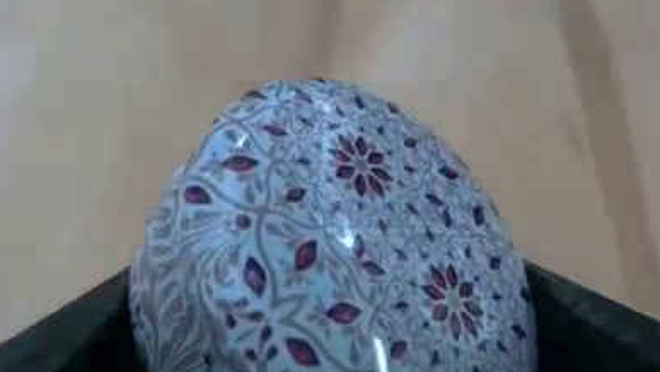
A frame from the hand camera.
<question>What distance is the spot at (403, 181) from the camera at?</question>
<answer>8.9 cm</answer>
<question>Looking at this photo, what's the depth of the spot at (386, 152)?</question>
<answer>9.1 cm</answer>
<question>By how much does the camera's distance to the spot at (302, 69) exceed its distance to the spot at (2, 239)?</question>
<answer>5.5 cm</answer>
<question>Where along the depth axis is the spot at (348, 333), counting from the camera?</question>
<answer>7.2 cm</answer>
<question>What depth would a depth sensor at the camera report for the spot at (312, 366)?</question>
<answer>6.9 cm</answer>
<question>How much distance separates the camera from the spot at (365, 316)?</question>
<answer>7.3 cm</answer>
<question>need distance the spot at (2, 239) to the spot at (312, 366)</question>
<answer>13.1 cm</answer>
